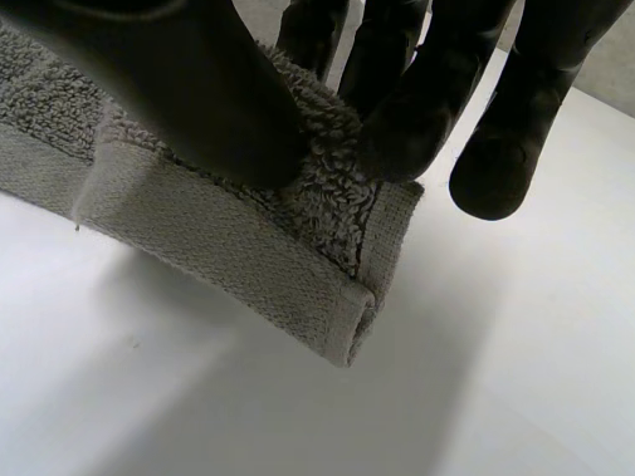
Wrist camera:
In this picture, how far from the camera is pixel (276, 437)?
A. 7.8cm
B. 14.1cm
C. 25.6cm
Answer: B
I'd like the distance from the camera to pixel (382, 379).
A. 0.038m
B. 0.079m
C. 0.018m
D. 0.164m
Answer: D
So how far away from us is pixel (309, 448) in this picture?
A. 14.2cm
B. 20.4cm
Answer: A
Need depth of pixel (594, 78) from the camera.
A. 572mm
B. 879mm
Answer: A
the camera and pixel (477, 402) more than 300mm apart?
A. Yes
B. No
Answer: B
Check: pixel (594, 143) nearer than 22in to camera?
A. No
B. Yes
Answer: B
